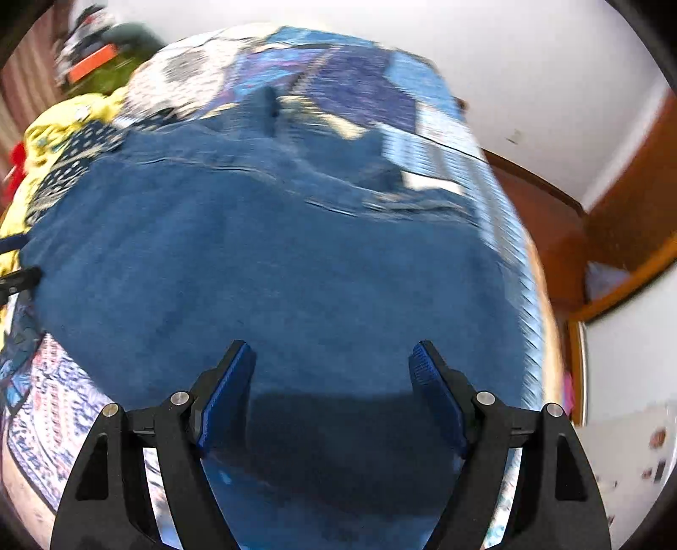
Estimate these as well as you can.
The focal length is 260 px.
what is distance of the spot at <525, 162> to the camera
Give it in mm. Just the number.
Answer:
1155
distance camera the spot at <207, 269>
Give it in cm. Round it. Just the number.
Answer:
15
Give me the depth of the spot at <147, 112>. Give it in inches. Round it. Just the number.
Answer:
14
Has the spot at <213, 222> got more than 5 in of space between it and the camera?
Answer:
yes
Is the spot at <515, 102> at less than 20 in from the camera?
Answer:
no
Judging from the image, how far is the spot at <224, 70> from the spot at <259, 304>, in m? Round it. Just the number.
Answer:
0.52
